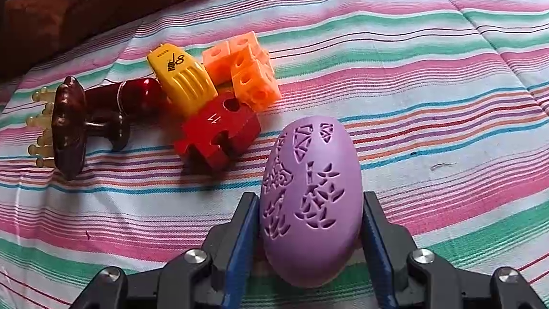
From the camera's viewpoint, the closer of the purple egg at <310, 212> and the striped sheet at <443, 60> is the purple egg.
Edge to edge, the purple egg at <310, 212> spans 3.8 centimeters.
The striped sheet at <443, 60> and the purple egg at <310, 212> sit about 15.0 centimeters from each other.
